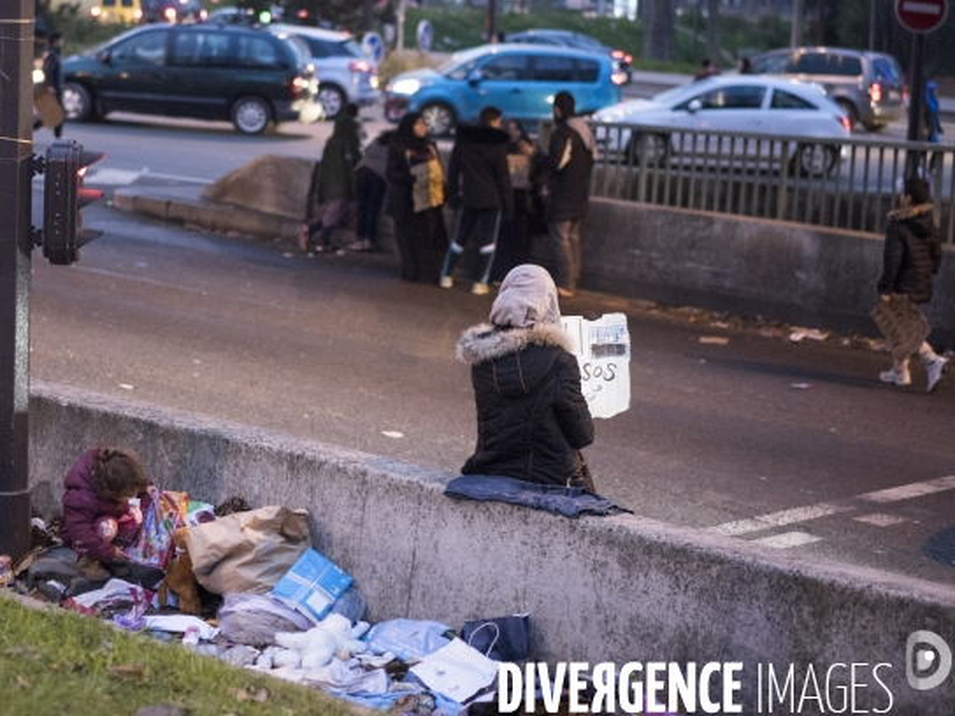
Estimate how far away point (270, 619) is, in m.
6.203
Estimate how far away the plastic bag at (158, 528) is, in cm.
686.3
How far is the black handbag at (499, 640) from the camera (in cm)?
590.2
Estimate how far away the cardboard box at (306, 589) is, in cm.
635.5
